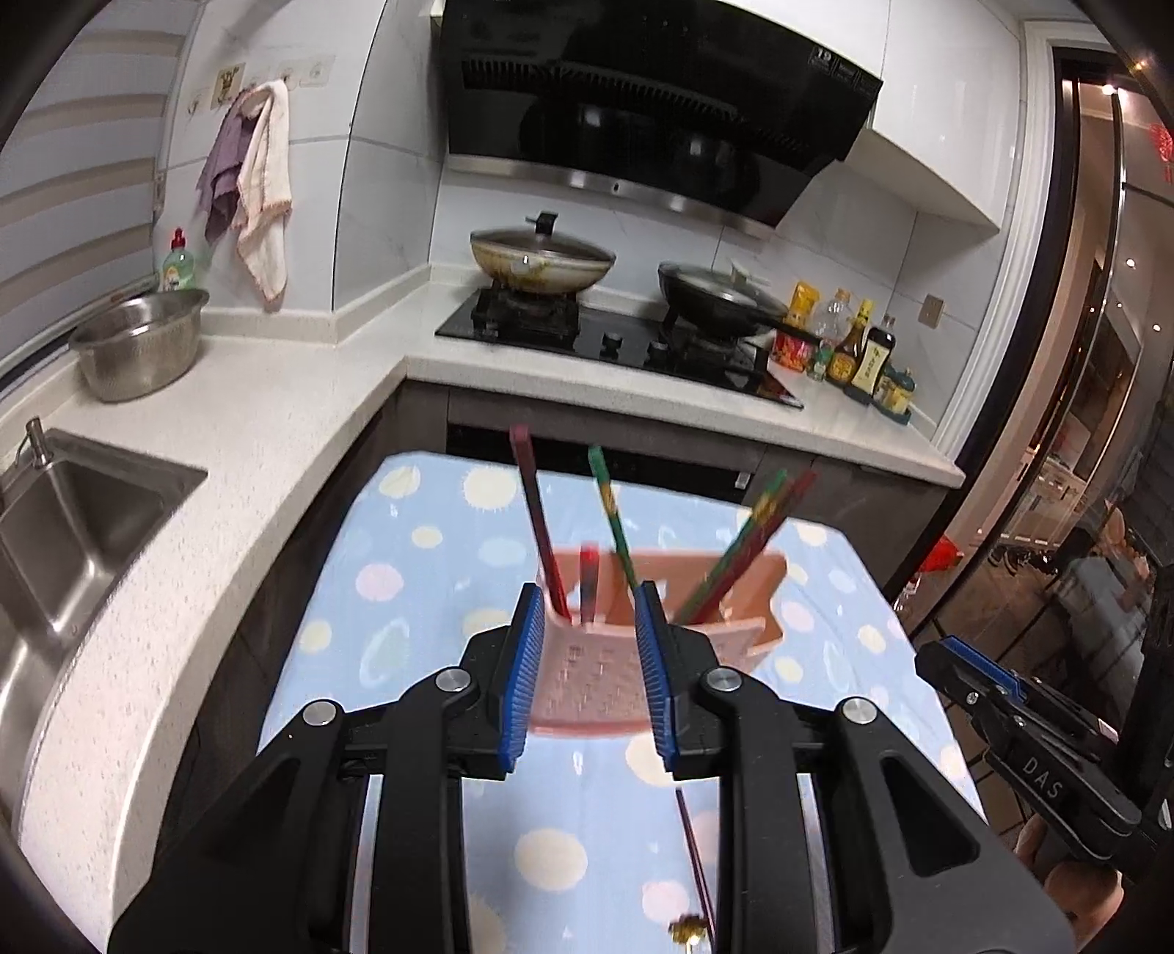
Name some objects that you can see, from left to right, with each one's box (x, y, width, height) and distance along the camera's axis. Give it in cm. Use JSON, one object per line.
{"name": "hanging towel", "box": [233, 79, 59, 226], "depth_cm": 46.5}
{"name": "black gas stove", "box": [436, 285, 367, 124], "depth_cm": 98.0}
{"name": "pink plastic basket", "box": [530, 548, 257, 190], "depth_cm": 26.4}
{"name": "chopstick", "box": [588, 445, 51, 151], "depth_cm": 25.5}
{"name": "chopstick", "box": [673, 470, 114, 155], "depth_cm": 29.2}
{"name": "chopstick", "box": [690, 470, 125, 152], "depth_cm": 28.7}
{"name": "clear plastic bottle", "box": [806, 288, 45, 92], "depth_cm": 117.5}

